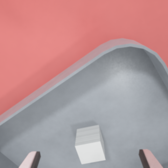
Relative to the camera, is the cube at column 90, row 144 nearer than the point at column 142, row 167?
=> Yes.
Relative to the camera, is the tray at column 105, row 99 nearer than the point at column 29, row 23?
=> No.
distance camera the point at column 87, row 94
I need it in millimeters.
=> Approx. 245 millimeters.
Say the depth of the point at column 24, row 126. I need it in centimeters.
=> Approx. 27.4 centimeters.
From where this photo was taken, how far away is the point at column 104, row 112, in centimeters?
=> Approx. 25.7 centimeters.
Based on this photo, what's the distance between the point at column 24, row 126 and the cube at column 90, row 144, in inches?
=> Approx. 4.7 inches.
